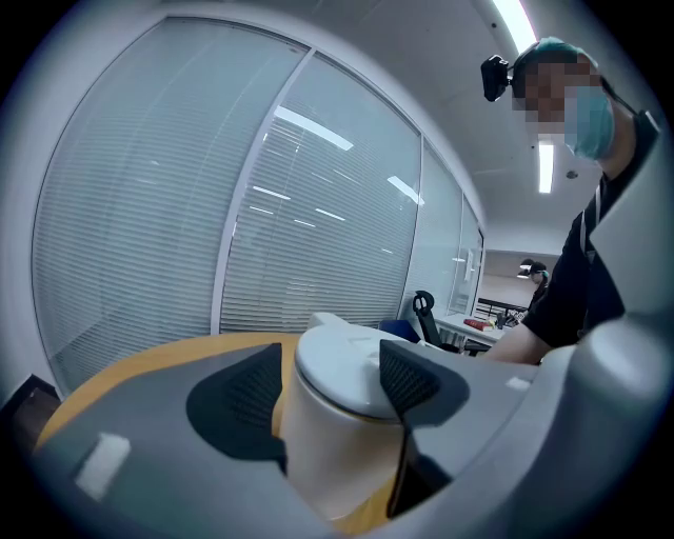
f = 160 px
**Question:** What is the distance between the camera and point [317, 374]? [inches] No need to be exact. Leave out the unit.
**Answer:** 3

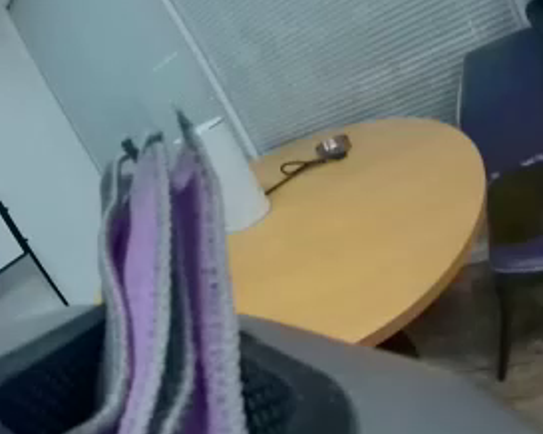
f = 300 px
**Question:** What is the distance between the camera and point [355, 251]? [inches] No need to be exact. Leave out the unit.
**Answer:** 20

